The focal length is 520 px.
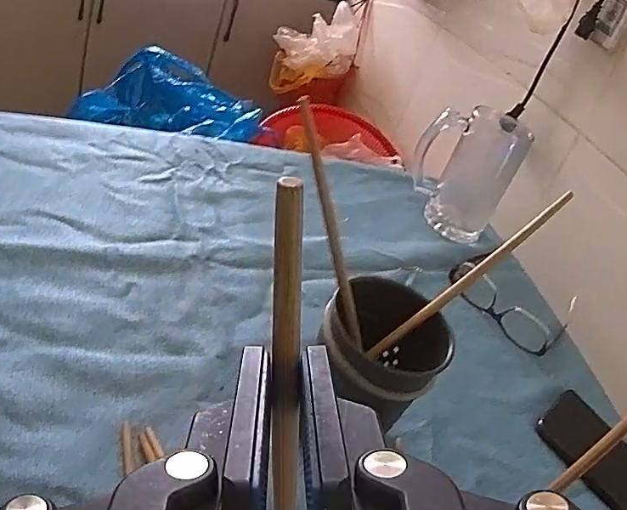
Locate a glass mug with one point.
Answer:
[473,184]

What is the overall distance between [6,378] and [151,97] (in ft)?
2.335

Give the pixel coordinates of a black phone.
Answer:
(604, 464)

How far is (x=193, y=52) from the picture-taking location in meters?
1.374

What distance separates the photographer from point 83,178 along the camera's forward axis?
18.38 inches

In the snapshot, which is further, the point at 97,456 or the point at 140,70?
the point at 140,70

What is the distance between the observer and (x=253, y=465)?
84 mm

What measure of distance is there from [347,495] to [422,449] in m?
0.316

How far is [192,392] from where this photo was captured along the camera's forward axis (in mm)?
338

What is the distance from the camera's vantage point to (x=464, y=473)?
1.178 ft

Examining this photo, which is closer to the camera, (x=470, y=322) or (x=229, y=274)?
(x=229, y=274)

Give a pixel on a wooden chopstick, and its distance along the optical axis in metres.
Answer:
[287, 273], 0.113 metres

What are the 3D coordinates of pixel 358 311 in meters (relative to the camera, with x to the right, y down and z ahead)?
(0.029, 0.036, 0.336)

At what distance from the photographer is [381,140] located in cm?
104.8

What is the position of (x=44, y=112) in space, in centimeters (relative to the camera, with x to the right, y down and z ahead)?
(-78.6, -41.1, 134.8)

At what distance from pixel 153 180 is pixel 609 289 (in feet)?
1.940

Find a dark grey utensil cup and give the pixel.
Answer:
(388, 354)

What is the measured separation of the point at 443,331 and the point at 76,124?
44.9 cm

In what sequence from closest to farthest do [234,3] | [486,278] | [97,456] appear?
[97,456]
[486,278]
[234,3]

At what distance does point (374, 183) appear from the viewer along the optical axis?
0.656m

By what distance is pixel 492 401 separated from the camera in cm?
42.8
